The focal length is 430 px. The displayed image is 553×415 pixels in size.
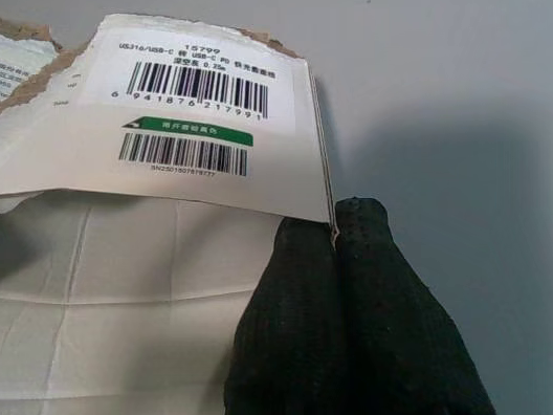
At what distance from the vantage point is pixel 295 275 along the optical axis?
6.7 cm

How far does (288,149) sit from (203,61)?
0.03m

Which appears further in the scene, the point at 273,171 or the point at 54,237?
the point at 54,237

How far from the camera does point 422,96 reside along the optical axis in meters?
0.12

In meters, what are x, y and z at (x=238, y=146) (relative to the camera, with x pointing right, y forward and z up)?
(-0.008, 0.095, 0.014)

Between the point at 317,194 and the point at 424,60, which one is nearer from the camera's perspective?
the point at 317,194

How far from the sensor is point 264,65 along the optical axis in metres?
0.11

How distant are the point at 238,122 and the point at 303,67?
3.7cm

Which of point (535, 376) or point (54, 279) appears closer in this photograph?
point (535, 376)

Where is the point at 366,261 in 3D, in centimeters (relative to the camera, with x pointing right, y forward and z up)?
(1.5, 7.0, -0.9)

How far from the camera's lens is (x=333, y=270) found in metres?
0.07

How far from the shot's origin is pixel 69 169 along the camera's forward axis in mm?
89

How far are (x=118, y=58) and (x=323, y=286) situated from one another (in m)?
0.08

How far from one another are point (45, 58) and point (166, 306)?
9.1 centimetres

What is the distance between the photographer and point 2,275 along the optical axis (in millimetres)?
115

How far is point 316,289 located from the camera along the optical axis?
6.4cm

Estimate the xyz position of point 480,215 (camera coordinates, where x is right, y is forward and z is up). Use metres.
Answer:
(0.049, 0.101, -0.002)

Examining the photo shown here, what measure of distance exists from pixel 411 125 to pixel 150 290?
8.2cm

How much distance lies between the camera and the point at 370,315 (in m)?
0.06

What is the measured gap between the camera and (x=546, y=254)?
0.308 ft
